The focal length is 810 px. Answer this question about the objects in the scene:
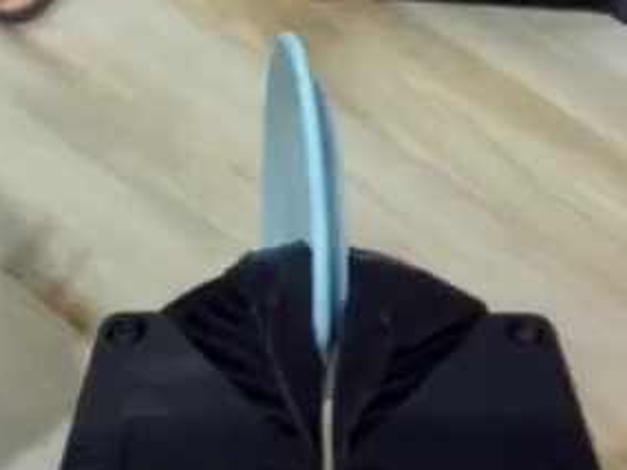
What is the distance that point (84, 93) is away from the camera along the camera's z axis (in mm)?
559

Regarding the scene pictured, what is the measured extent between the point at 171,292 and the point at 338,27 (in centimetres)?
22.4

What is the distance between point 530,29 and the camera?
1.909ft

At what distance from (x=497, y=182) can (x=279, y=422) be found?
1.428ft

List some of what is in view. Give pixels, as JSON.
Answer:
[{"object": "pale sky-blue plate", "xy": [296, 186]}]

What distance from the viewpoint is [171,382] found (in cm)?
14.5

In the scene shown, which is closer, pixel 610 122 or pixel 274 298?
pixel 274 298

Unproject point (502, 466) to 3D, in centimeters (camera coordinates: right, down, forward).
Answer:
(3.0, 3.6, 12.8)

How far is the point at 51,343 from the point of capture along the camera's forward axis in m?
0.509

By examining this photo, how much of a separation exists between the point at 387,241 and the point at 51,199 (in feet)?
0.734

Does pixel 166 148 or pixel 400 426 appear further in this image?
pixel 166 148

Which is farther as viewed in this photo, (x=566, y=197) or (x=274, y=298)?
(x=566, y=197)

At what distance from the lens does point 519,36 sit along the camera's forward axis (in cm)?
58.0

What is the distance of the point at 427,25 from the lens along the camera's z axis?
22.86 inches

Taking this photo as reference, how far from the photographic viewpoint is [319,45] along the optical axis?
574 mm

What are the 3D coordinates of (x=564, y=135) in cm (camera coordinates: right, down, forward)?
(17.4, -6.9, 55.8)

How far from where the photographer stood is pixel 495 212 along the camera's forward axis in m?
0.541

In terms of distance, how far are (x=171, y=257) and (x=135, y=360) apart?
381 mm
